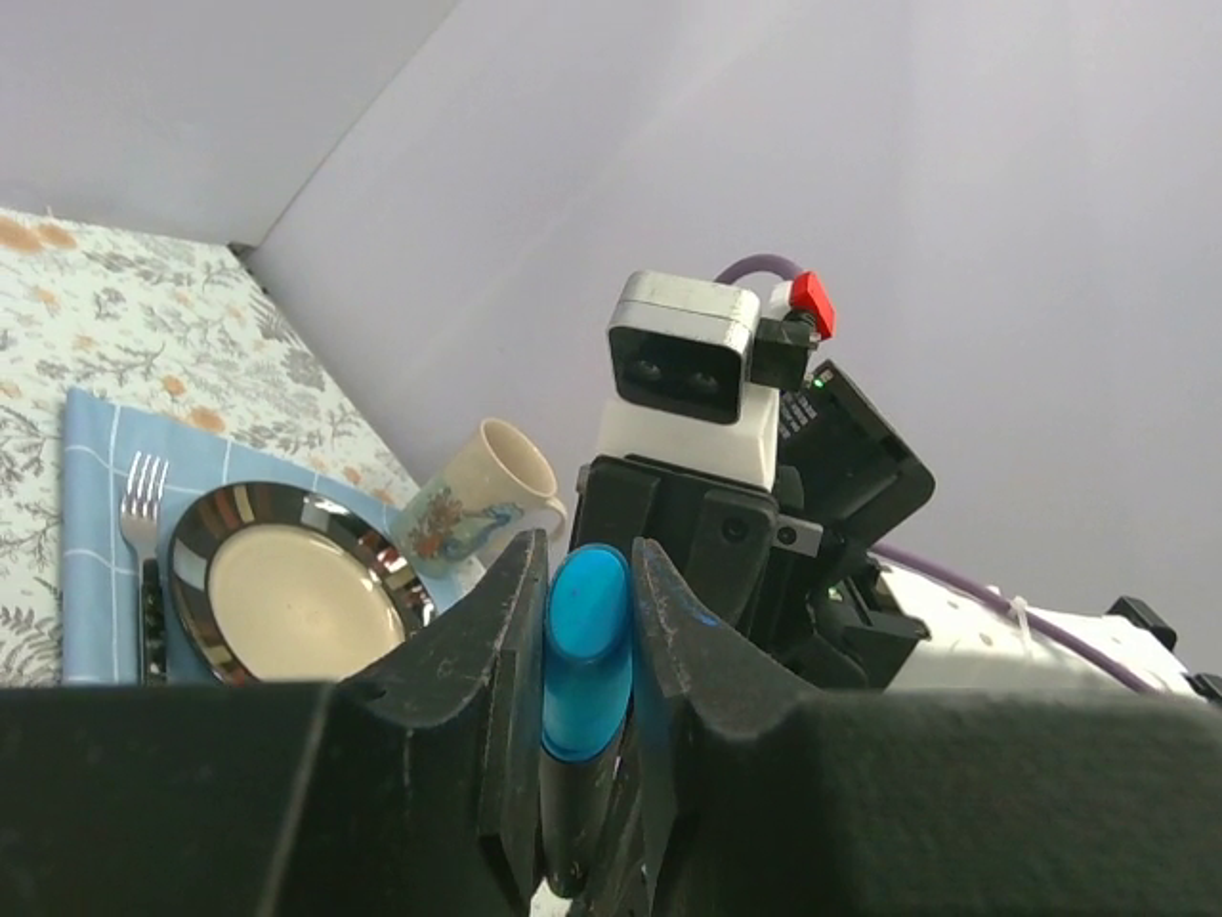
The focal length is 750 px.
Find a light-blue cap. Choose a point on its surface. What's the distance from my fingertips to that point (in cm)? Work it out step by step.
Where the fingertips would meet: at (589, 556), depth ~ 14.9 cm
Light-blue cap: at (587, 648), depth ~ 11.7 cm
Forward = object depth - fingertip depth = 11.7 - 14.9 = -3.2 cm
Right of the fingertips ~ 0.0 cm
Down from the fingertips ~ 1.1 cm
Straight-line distance = sqrt(forward**2 + right**2 + down**2) = sqrt((-3.2)**2 + 0.0**2 + 1.1**2) = 3.4 cm
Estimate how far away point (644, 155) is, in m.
0.747
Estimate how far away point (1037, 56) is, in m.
0.626
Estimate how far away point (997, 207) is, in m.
0.649
